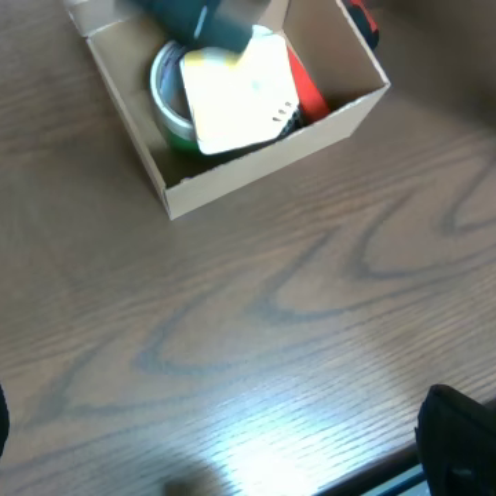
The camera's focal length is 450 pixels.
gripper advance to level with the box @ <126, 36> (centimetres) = 32.3
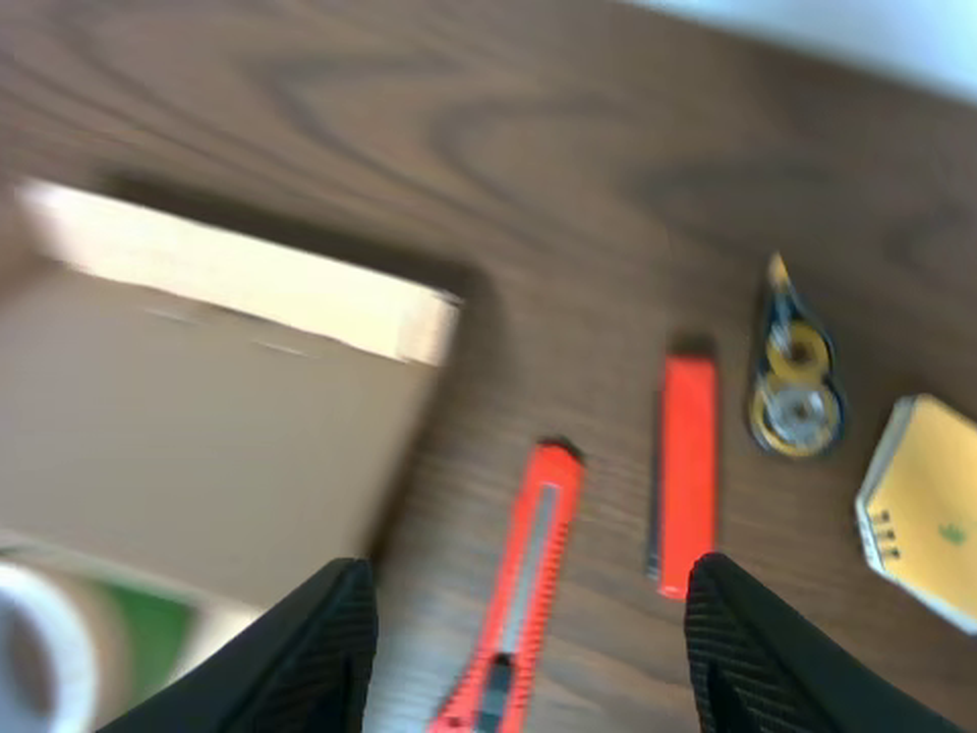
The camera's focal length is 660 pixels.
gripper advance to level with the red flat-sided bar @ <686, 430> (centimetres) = 19.3
